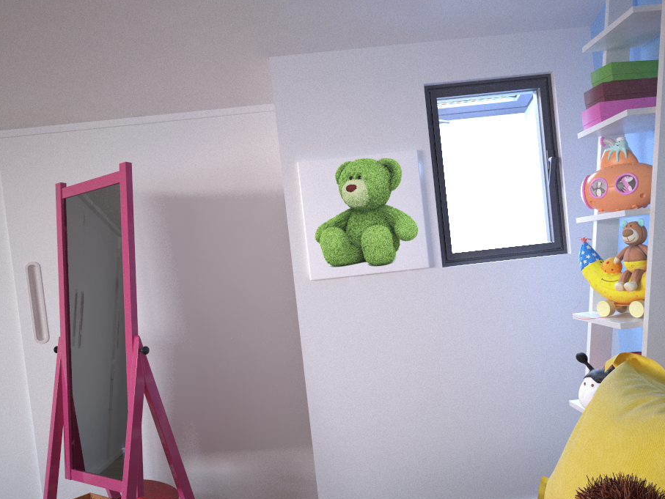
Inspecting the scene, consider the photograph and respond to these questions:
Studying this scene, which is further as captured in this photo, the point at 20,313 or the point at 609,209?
the point at 20,313

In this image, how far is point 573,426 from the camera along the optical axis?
244 cm

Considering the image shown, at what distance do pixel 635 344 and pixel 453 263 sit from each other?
0.72 m

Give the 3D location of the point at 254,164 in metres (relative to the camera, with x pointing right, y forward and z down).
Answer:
(-0.33, 2.81, -0.36)

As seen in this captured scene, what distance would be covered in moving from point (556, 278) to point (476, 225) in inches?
14.3

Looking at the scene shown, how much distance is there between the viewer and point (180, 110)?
2.77 meters

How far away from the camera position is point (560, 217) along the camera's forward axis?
2.50 m

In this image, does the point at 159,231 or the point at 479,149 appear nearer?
the point at 479,149

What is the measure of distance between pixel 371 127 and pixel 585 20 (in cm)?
88

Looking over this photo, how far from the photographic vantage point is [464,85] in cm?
250

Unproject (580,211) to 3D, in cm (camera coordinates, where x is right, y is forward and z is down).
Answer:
(94, 245, -14)

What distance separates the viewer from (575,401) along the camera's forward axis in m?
2.06

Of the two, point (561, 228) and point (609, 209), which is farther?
point (561, 228)

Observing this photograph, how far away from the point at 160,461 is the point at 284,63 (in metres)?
1.73

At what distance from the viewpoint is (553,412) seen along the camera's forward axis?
8.01 ft

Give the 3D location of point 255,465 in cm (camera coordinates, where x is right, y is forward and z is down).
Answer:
(-33, 278, 94)

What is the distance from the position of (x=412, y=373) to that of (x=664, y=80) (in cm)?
129

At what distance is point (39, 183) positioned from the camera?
2.79 metres

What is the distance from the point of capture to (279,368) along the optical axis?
279 cm

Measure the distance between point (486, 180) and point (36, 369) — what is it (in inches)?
80.0

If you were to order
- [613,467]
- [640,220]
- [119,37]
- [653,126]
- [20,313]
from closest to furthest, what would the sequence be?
[613,467]
[640,220]
[653,126]
[119,37]
[20,313]

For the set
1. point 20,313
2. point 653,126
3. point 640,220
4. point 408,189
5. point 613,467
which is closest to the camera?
point 613,467

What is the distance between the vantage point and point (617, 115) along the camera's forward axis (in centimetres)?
181
